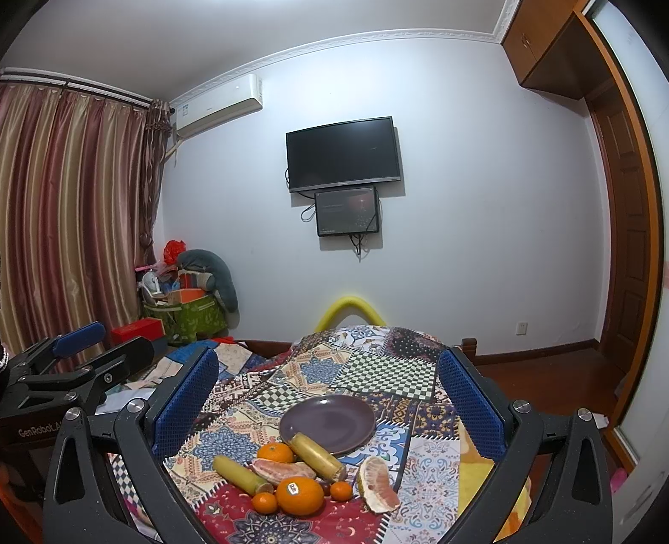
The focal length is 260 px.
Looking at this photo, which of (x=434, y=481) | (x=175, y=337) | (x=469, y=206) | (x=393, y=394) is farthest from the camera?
(x=175, y=337)

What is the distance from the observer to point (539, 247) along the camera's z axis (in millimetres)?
1378

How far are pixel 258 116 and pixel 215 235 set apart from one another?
99.9 cm

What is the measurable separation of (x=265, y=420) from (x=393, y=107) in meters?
1.811

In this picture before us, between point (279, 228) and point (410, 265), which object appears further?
point (279, 228)

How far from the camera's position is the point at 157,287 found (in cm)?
173.5

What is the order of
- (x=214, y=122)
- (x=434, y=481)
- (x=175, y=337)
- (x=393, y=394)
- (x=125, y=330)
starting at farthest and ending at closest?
(x=214, y=122), (x=175, y=337), (x=125, y=330), (x=393, y=394), (x=434, y=481)

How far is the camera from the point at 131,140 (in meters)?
1.558

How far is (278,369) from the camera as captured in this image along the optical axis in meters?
0.702

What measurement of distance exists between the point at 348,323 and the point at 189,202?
64.30 inches

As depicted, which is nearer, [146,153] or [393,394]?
[393,394]

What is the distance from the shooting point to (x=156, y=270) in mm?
1819

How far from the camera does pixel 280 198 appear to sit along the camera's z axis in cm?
175.3

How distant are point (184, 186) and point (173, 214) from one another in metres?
0.270

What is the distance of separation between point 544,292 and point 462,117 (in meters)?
1.318

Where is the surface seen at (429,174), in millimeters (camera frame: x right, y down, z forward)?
(600, -617, 1500)

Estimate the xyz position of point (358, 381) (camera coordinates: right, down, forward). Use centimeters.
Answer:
(6.5, 29.2, 66.2)

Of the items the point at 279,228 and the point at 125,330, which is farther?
the point at 279,228

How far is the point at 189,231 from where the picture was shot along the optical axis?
6.481 ft

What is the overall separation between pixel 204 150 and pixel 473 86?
215.0 cm

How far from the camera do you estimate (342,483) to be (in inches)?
11.53

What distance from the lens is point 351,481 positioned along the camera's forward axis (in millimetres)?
315

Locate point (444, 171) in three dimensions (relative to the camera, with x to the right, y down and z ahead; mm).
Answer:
(696, -638, 1472)
